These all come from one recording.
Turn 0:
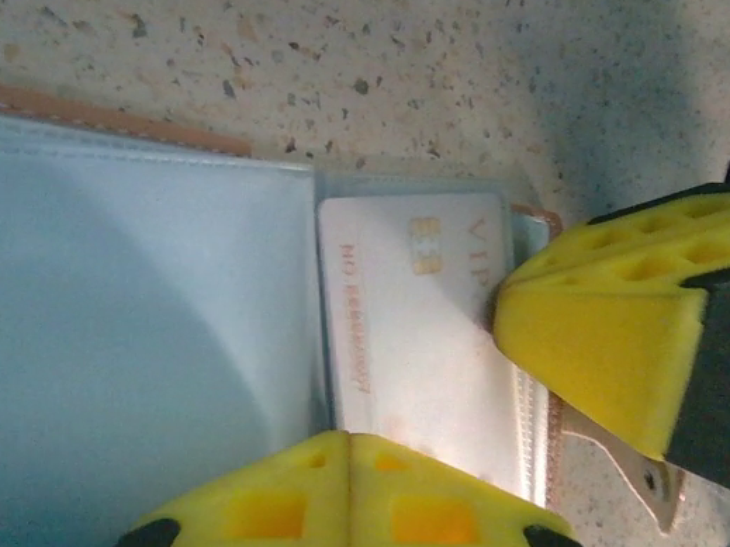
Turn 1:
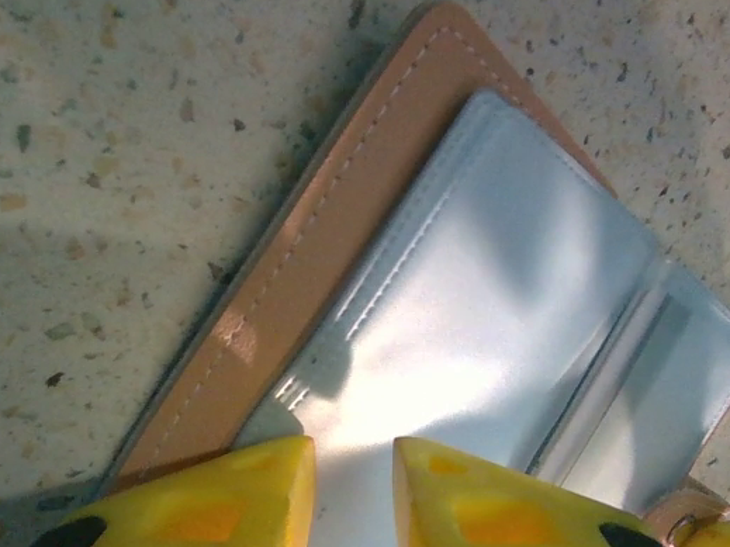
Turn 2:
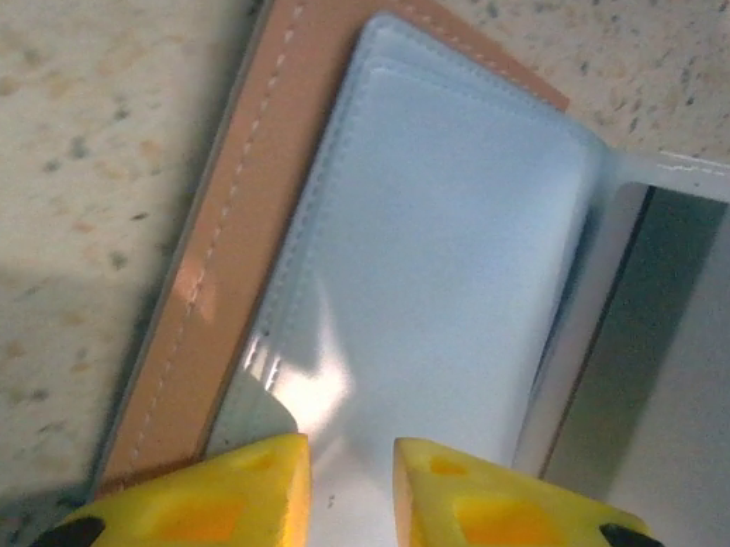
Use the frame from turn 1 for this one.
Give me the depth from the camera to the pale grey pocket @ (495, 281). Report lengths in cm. 9.4
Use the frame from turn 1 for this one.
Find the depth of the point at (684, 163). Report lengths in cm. 12.5
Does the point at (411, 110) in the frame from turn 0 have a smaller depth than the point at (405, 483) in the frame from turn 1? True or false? false
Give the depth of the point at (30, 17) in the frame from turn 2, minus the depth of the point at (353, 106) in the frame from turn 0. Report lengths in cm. -5.2
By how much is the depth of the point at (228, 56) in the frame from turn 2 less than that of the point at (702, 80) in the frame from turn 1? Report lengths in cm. 4.6
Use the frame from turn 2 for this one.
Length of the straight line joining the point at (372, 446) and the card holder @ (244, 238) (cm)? 4.5
